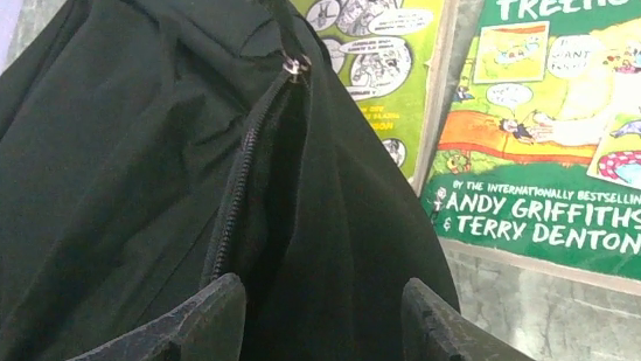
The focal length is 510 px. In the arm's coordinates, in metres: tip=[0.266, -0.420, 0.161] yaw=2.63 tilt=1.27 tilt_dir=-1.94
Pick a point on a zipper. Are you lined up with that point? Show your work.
Zipper: pixel (236, 185)
Going straight down, the gripper lands at: (429, 342)
Gap right in the picture ≈ -0.023 m
Gap up in the picture ≈ 0.032 m
Picture right, in the arm's axes = (cos(yaw), sin(yaw)) = (cos(2.63), sin(2.63)) = (-0.872, 0.490)
Picture up, in the arm's axes = (-sin(yaw), cos(yaw)) = (-0.490, -0.872)
Move = gap right × picture right + gap up × picture up = -0.023 × (-0.872, 0.490) + 0.032 × (-0.490, -0.872) = (0.004, -0.039) m
Goal = tip + move = (0.266, -0.420) + (0.004, -0.039) = (0.270, -0.459) m
Distance to move = √(0.004² + (-0.039)²) = 0.039 m
Lined up (within 0.02 m)? 0.039 ≥ 0.02, so no
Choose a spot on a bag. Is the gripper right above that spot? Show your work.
Bag: pixel (171, 159)
Going straight down, the gripper lands at: (429, 342)
Gap right in the picture ≈ -0.135 m
Gap up in the picture ≈ 0.104 m
Picture right, in the arm's axes = (cos(yaw), sin(yaw)) = (cos(2.63), sin(2.63)) = (-0.872, 0.490)
Picture up, in the arm's axes = (-sin(yaw), cos(yaw)) = (-0.490, -0.872)
Move = gap right × picture right + gap up × picture up = -0.135 × (-0.872, 0.490) + 0.104 × (-0.490, -0.872) = (0.067, -0.157) m
Goal = tip + move = (0.266, -0.420) + (0.067, -0.157) = (0.333, -0.577) m
Distance to move = √(0.067² + (-0.157)²) = 0.171 m
Lined up (within 0.02 m)? 0.171 ≥ 0.02, so no
